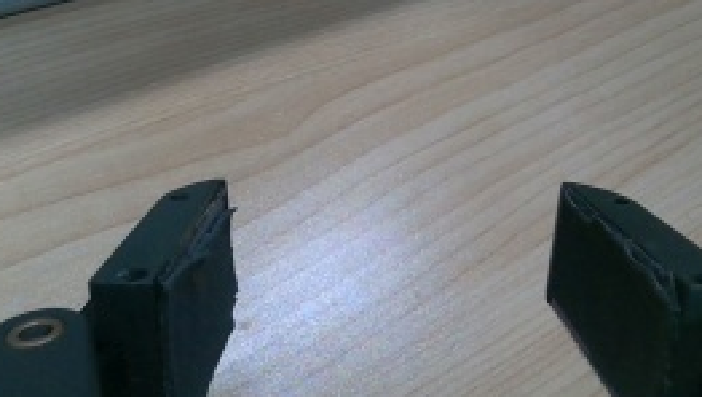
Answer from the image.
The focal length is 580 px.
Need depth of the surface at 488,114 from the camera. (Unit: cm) 20.3 centimetres
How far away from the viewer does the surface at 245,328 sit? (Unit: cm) 14.6 centimetres
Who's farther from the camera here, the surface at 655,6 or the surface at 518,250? The surface at 655,6
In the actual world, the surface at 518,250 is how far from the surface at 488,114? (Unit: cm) 5.3 centimetres
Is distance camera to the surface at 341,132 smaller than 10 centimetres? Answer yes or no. No
